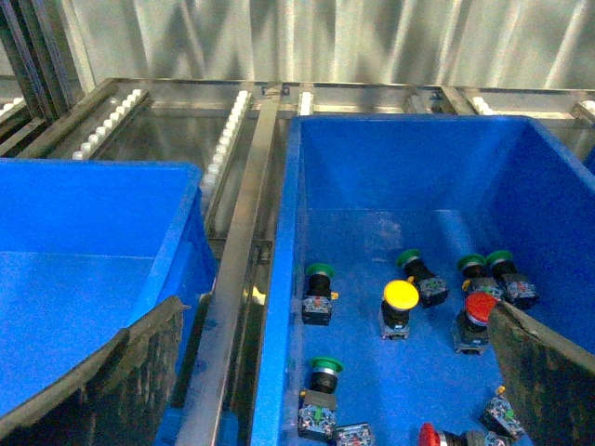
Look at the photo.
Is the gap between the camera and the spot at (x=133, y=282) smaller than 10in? No.
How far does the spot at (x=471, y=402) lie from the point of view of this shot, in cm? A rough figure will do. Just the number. 39
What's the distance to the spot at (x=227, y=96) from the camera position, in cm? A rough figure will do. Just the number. 100
